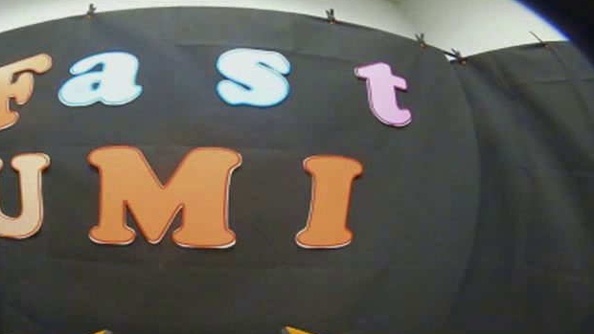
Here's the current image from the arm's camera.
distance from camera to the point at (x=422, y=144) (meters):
1.07
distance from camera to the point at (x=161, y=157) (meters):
0.82
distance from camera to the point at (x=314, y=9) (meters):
1.03
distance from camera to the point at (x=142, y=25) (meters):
0.84
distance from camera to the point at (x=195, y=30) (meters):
0.89
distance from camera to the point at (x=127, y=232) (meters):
0.78
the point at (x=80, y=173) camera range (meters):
0.75
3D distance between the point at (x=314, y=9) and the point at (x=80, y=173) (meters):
1.03
